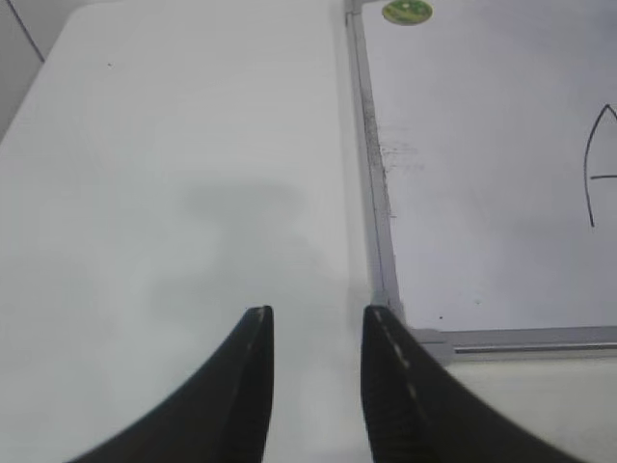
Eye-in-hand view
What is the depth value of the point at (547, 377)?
Somewhere near 301 millimeters.
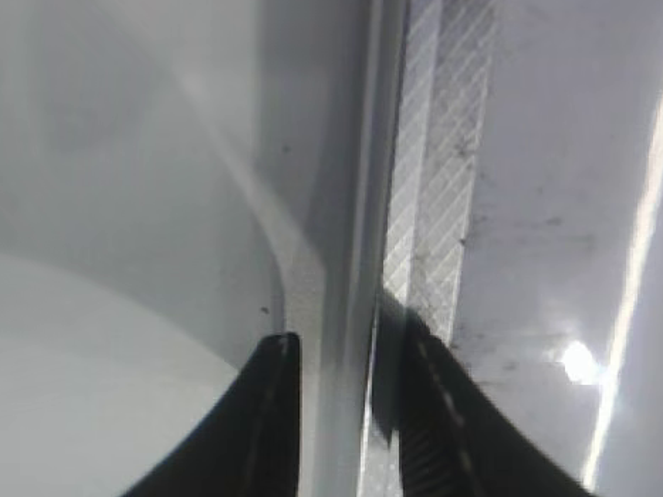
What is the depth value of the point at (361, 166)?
Somewhere near 116 millimeters.
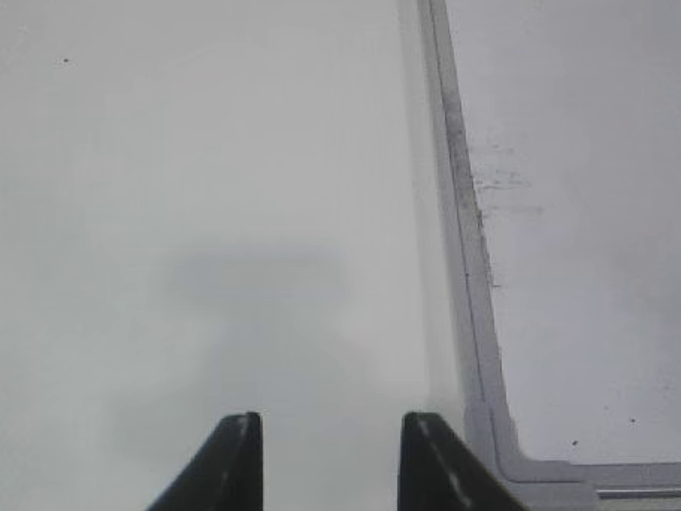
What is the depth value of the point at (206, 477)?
Somewhere near 93 millimeters.
